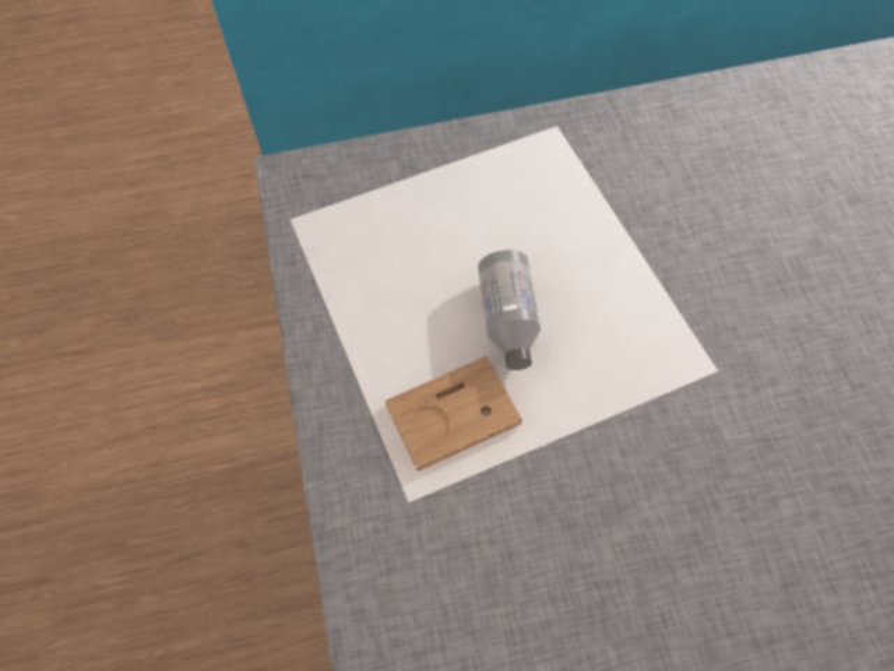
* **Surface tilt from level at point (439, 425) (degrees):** 0
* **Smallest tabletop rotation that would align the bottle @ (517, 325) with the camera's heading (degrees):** 4
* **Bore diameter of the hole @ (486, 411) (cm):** 1.3
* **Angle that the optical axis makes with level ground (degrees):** 62
